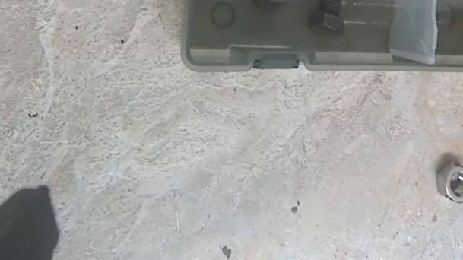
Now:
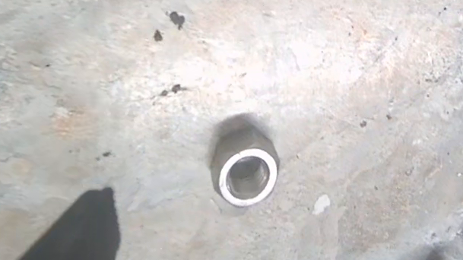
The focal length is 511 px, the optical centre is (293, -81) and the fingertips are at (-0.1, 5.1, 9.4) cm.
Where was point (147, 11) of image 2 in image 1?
[208, 247]
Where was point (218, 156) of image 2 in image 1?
out of view
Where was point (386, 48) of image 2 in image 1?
out of view
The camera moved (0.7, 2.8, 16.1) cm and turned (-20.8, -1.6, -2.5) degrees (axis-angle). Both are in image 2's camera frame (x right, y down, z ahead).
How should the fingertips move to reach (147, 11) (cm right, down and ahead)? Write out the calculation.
Match in image 1: (208, 247)
Lens distortion: small
Corrected for the turn = (208, 247) rotated by (20.8, 1.6, 2.5) degrees = (225, 23)
Shift in x = 225 - 147 = 78 px
Pixels from centre = 225 - 293 = -68 px
Depth = (focal length * move right - pixels from centre * move ahead) / shift = (511 * 0.7 - (-68) * 16.1) / 78 = (357.7 - (-1094.8)) / 78 = 1452.5 / 78 = 18.6 cm
Right of the camera: about -5.3 cm
Down from the camera: about 3.1 cm
From the fingertips = (right, down, depth) - fingertips = (-5.3, 3.1, 18.6) - (-0.1, 5.1, 9.4) = (-5.2, -2.0, 9.2) cm
Would closing now pinch that exact spot? no
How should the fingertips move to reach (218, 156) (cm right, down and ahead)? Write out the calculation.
Match in image 1: out of view, so can't triangulate
Depth: about 20.1 cm
Right of the camera: about -2.9 cm
Down from the camera: about 8.6 cm
From the fingertips = (right, down, depth) - fingertips = (-2.9, 8.6, 20.1) - (-0.1, 5.1, 9.4) = (-2.8, 3.5, 10.7) cm
Would closing now pinch that exact spot? no
